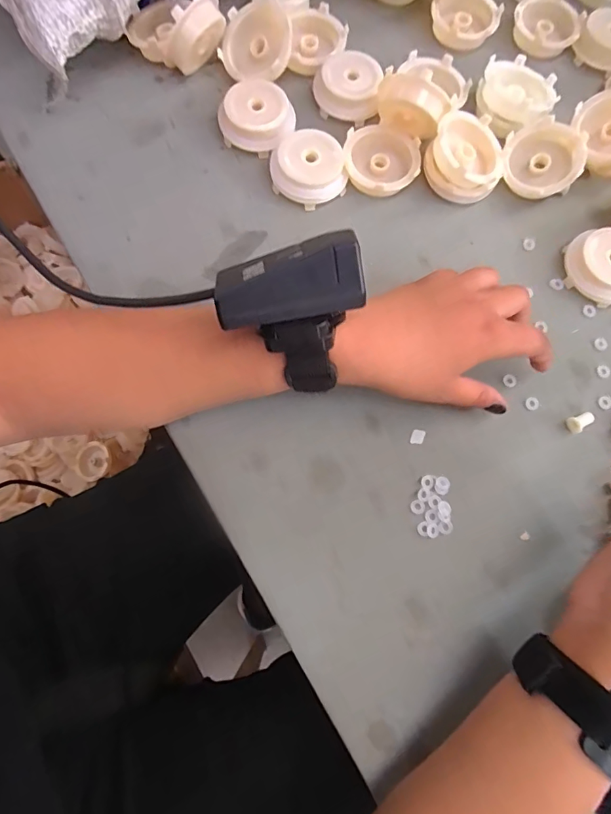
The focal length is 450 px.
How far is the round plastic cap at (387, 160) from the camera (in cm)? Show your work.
Edge pixels: (345, 160), (421, 160)
True span ≈ 5.9 cm
Apparent span = 421 - 345 = 76 px
Depth = focal length * true span / apparent span = 450 * 5.9 / 76 = 34.9 cm
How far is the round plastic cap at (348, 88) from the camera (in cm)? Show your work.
Edge pixels: (354, 50), (354, 124)
True span ≈ 5.9 cm
Apparent span = 124 - 50 = 74 px
Depth = focal length * true span / apparent span = 450 * 5.9 / 74 = 35.9 cm
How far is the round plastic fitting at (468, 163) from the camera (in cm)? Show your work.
Edge pixels: (461, 110), (461, 205)
True span ≈ 7.1 cm
Apparent span = 205 - 110 = 95 px
Depth = focal length * true span / apparent span = 450 * 7.1 / 95 = 33.6 cm
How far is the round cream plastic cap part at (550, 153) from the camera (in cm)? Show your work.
Edge pixels: (547, 115), (546, 197)
True span ≈ 6.3 cm
Apparent span = sqrt((547 - 546)^2 + (197 - 115)^2) = 82 px
Depth = focal length * true span / apparent span = 450 * 6.3 / 82 = 34.6 cm
